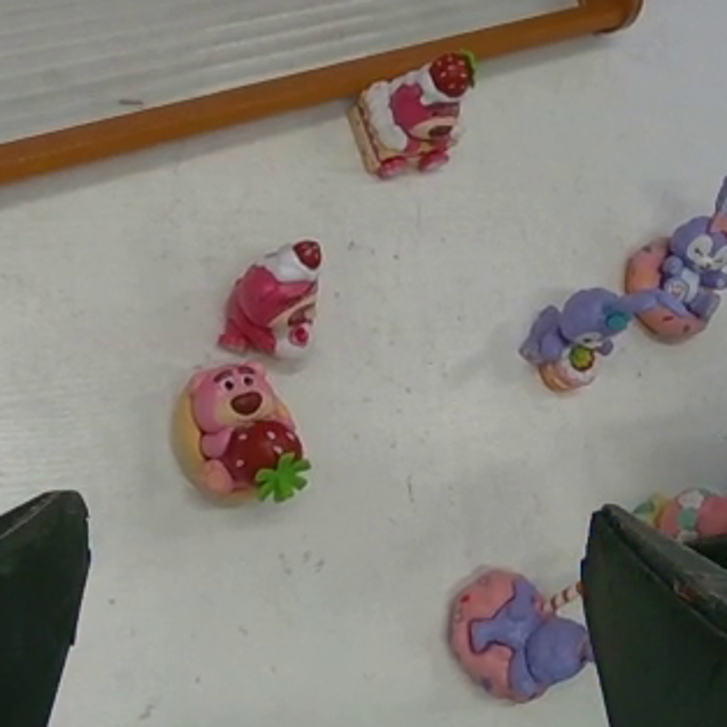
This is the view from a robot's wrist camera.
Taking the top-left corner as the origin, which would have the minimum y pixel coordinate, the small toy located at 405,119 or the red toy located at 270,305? the small toy
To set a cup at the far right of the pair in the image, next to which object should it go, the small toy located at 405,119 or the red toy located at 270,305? the small toy
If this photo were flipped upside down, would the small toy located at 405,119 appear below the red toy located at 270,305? yes
